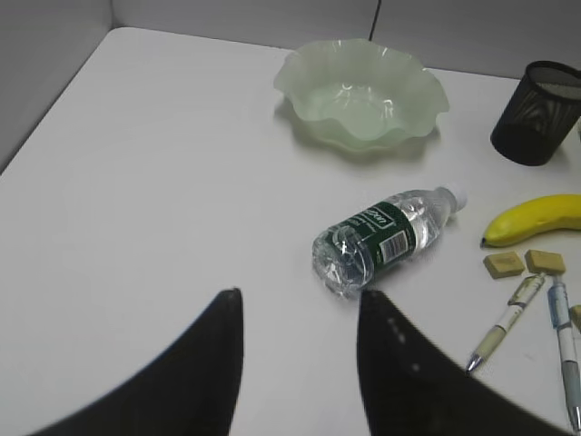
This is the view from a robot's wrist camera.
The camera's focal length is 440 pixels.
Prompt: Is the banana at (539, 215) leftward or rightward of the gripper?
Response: For the banana at (539, 215), it's right.

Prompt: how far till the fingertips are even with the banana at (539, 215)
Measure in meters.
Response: 0.332 m from the fingertips.

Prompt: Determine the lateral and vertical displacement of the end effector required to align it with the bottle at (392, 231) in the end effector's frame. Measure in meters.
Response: To center the bottle at (392, 231) on the tool axis, the gripper moves 0.085 m to the right and 0.089 m down.

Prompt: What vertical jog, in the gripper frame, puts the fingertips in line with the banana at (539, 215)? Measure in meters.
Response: The TCP, moving up or down in gripper coordinates to center on the banana at (539, 215), needs to go 0.105 m down.

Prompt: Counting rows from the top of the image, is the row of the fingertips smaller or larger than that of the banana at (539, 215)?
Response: The row number is larger for the fingertips.

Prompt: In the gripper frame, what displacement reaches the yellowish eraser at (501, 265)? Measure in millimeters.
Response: Measured from the fingertips in the end effector's frame, the yellowish eraser at (501, 265) lies 200 mm to the right, 139 mm down and 288 mm forward.

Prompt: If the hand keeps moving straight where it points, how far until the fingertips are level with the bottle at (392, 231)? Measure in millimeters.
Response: 259 mm in the pointing direction.

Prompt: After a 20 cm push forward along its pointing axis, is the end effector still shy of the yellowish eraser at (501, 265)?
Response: Yep.

